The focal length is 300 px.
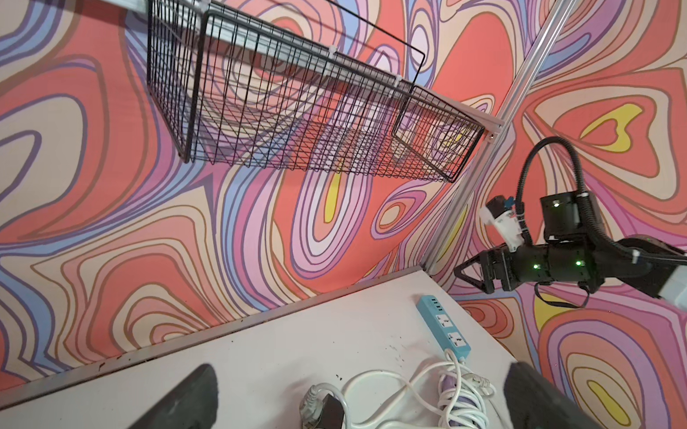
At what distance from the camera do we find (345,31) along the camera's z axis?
0.430 metres

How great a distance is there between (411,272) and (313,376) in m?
0.463

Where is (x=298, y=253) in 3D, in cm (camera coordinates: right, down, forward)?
(-8.8, 7.2, 60.3)

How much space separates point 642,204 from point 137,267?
905 millimetres

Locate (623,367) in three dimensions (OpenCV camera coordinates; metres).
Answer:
(0.602, 0.307, 0.601)

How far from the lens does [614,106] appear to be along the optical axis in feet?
1.959

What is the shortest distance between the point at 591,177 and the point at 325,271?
2.061 feet

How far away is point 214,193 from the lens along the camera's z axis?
0.439 metres

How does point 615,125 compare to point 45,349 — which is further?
point 615,125

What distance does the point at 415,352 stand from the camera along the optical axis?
0.629 m

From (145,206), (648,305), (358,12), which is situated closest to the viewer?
(145,206)

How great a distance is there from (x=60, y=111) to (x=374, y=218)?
539 mm

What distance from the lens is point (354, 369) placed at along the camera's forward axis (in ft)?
1.803

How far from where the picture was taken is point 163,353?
486 millimetres

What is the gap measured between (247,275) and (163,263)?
143 mm

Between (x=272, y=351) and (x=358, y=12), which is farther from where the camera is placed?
(x=272, y=351)

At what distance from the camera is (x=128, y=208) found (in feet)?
1.254

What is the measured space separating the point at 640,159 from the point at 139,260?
907 mm

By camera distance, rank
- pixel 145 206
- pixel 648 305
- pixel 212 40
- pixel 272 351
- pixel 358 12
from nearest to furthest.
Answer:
pixel 212 40 < pixel 145 206 < pixel 358 12 < pixel 272 351 < pixel 648 305

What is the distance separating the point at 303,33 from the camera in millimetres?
400

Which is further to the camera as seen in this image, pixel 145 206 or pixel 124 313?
pixel 124 313

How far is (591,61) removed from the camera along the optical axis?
62.6 cm

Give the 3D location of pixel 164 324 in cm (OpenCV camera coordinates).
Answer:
(-28.3, 16.5, 49.3)
